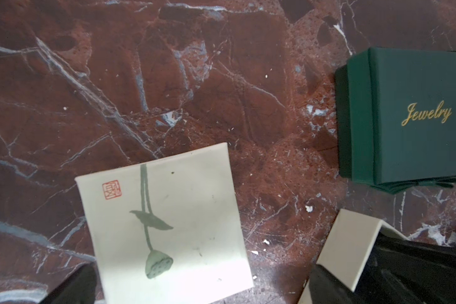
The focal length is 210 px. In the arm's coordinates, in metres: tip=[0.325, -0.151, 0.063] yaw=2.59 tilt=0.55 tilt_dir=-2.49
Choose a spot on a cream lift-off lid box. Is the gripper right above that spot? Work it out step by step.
Cream lift-off lid box: at (162, 212)
Spot straight below the gripper: (193, 250)
Error right in the image ≈ -0.018 m
Error up in the image ≈ 0.022 m
Image right, in the arm's axes = (cos(yaw), sin(yaw)) = (cos(2.59), sin(2.59)) = (-0.852, 0.524)
Image up, in the arm's axes = (-sin(yaw), cos(yaw)) = (-0.524, -0.852)
Move = error right * image right + error up * image up = -0.018 * (-0.852, 0.524) + 0.022 * (-0.524, -0.852) = (0.004, -0.028) m
New position = tip + move = (0.325, -0.151) + (0.004, -0.028) = (0.329, -0.179) m
Length of the move = sqrt(0.004^2 + (-0.028)^2) = 0.028 m
Lined up (within 0.02 m)? 0.028 >= 0.02, so no
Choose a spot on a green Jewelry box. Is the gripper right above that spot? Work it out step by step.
Green Jewelry box: at (401, 91)
Spot straight below the gripper: (193, 250)
Error right in the image ≈ 0.137 m
Error up in the image ≈ 0.092 m
Image right, in the arm's axes = (cos(yaw), sin(yaw)) = (cos(2.59), sin(2.59)) = (-0.852, 0.524)
Image up, in the arm's axes = (-sin(yaw), cos(yaw)) = (-0.524, -0.852)
Move = error right * image right + error up * image up = 0.137 * (-0.852, 0.524) + 0.092 * (-0.524, -0.852) = (-0.165, -0.007) m
New position = tip + move = (0.325, -0.151) + (-0.165, -0.007) = (0.160, -0.158) m
Length of the move = sqrt((-0.165)^2 + (-0.007)^2) = 0.165 m
Lined up (within 0.02 m)? 0.165 >= 0.02, so no
